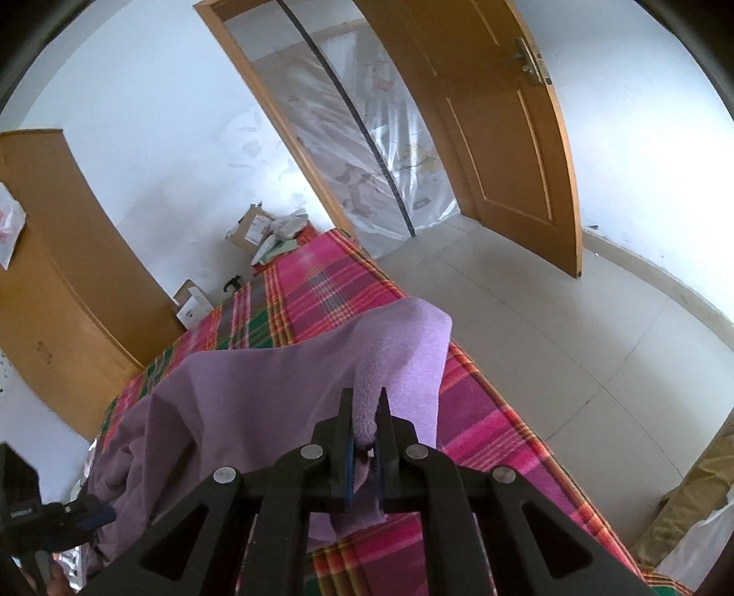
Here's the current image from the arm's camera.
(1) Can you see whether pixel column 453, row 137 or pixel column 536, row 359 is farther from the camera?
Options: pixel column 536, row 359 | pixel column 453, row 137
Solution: pixel column 453, row 137
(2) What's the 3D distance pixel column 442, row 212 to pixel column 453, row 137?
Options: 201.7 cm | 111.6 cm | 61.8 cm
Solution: 61.8 cm
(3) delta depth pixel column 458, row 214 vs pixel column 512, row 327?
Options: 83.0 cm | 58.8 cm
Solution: 83.0 cm
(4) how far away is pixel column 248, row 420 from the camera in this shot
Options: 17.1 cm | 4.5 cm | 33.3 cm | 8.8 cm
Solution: 17.1 cm
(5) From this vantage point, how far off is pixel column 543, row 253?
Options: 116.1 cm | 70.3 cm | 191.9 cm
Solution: 116.1 cm
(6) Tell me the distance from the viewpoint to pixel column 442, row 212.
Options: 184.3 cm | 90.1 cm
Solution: 184.3 cm
